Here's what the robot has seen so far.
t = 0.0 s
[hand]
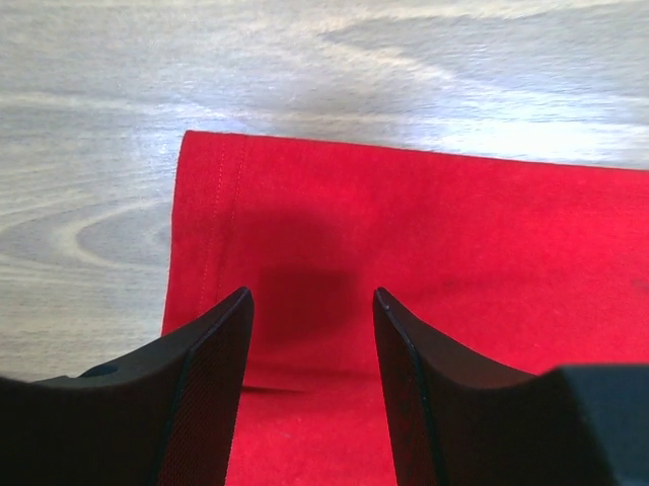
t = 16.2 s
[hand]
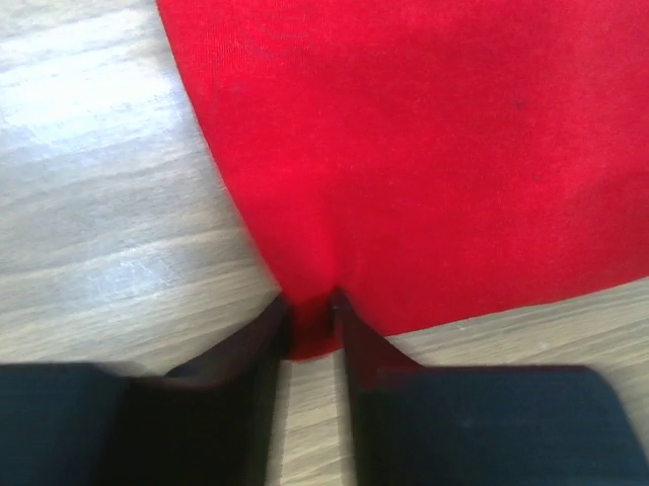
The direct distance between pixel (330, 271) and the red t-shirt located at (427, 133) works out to sixty millimetres.
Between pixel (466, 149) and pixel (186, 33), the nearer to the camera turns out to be pixel (186, 33).
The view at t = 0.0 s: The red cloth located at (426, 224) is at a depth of one hundred sixty-three millimetres.
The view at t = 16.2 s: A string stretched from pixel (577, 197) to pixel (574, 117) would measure thirty-one millimetres.
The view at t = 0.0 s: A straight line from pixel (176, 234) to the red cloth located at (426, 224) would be one hundred two millimetres long.
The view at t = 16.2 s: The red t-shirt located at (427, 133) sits one hundred thirty-six millimetres from the camera.
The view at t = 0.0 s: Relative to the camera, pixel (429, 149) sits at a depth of one hundred sixty millimetres.
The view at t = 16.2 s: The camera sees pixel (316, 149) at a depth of one hundred thirty-three millimetres.
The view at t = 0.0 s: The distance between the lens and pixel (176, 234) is one hundred sixty-one millimetres.
